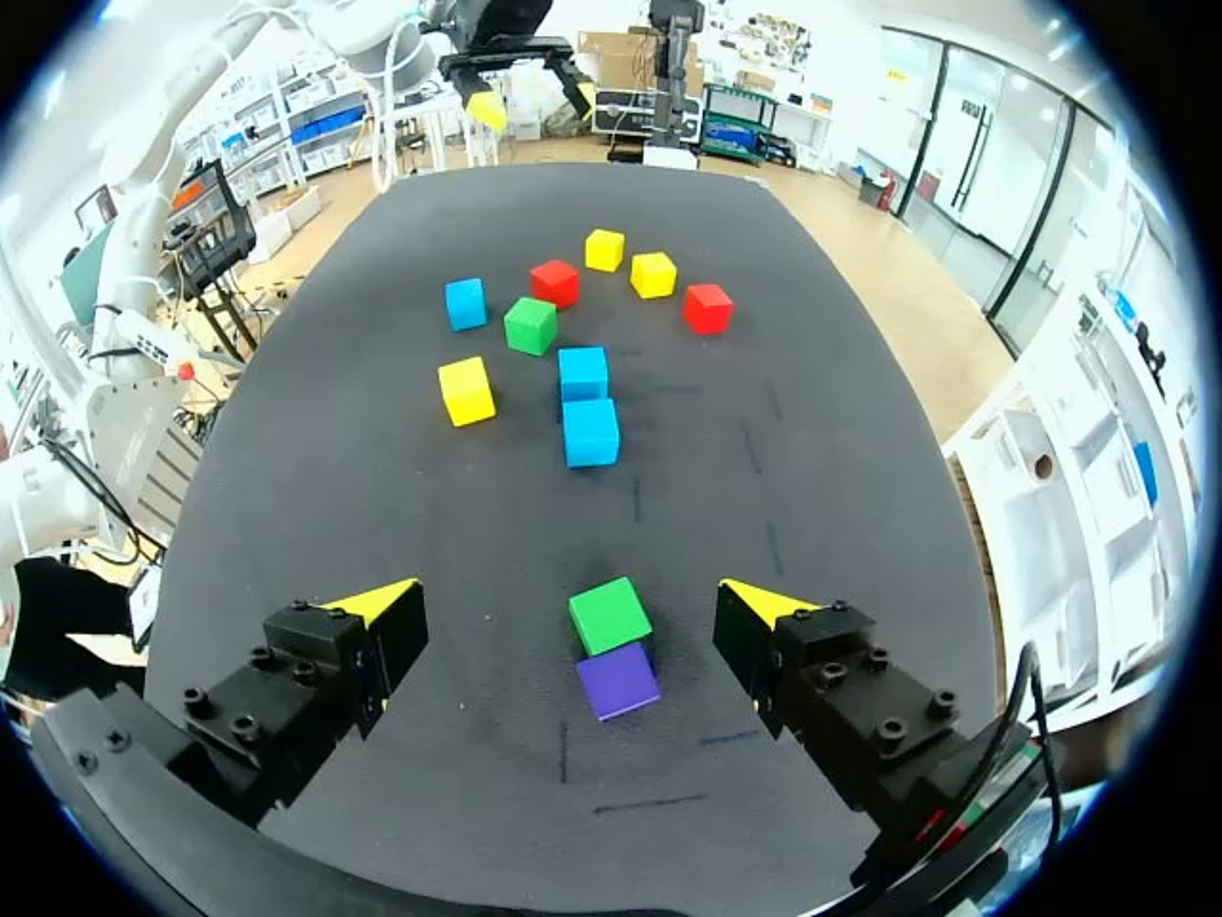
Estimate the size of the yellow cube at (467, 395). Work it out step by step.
Actual size ~ 4.1 cm
Edge pixels: (458, 361), (474, 420)
Size in pixels = sqrt((474 - 458)**2 + (420 - 361)**2) = 61 px
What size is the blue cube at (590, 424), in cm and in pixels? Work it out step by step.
Actual size ~ 3.8 cm
Edge pixels: (588, 401), (594, 464)
Size in pixels = sqrt((594 - 588)**2 + (464 - 401)**2) = 63 px
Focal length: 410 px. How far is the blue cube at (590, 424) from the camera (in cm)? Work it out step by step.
Distance from the camera = focal length * actual size / size in pixels = 410 * 3.8 / 63 = 24.7 cm
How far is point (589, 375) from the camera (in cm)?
25.6
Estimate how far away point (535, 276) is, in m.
0.319
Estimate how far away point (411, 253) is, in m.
0.401
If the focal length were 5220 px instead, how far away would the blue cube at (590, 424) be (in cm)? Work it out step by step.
Distance from the camera = focal length * actual size / size in pixels = 5220 * 3.8 / 63 = 314.9 cm
